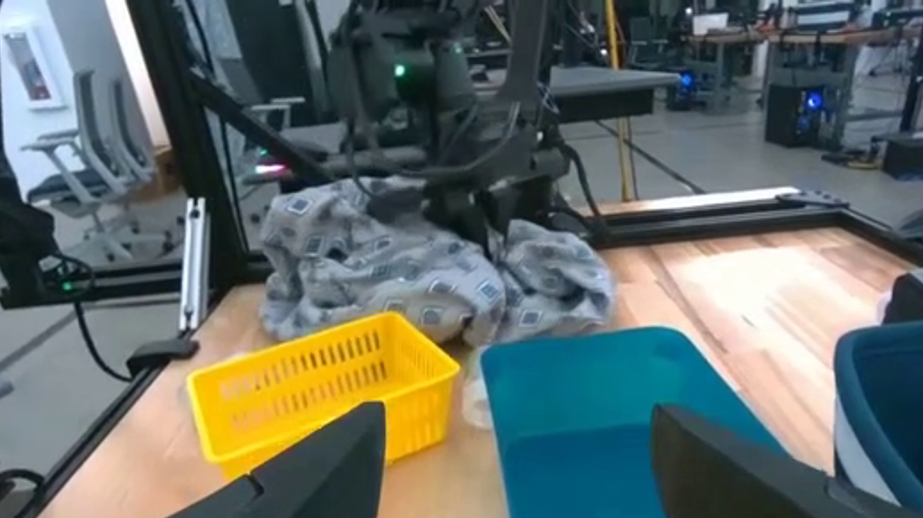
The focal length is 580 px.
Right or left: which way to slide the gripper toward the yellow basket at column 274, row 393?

Left.

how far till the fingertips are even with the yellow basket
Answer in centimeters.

26.1 centimeters.

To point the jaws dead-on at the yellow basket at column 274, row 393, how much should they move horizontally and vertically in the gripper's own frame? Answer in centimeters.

Left: 14.8 centimeters and down: 12.6 centimeters.

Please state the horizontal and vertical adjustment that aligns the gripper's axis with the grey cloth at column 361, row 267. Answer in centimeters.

Left: 10.6 centimeters and down: 6.7 centimeters.

